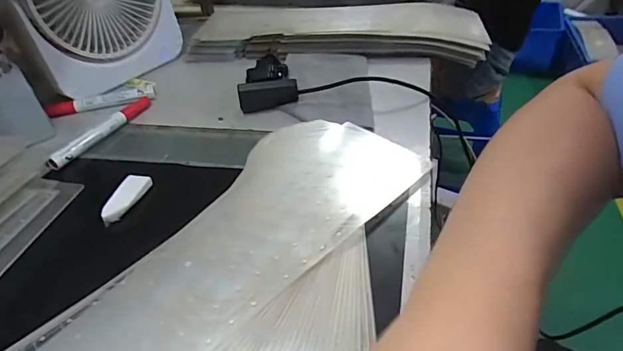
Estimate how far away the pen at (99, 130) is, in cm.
49.2
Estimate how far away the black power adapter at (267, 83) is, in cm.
51.4
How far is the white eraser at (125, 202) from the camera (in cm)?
39.4
